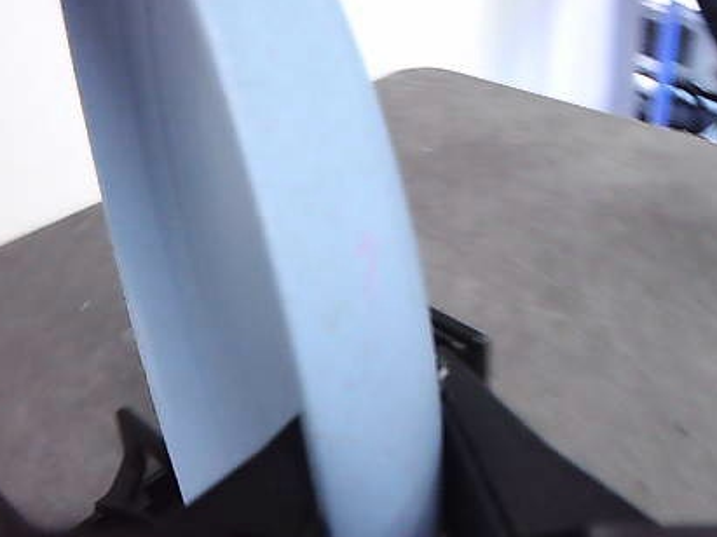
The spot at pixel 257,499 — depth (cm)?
about 8.7 cm
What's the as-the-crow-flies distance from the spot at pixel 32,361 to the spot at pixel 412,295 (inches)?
about 21.0 in
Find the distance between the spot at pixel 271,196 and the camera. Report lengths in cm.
about 7.8 cm
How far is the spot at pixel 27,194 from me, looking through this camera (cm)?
about 69.9 cm
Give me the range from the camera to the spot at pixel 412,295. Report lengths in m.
about 0.090 m
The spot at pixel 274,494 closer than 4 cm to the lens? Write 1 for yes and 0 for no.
0
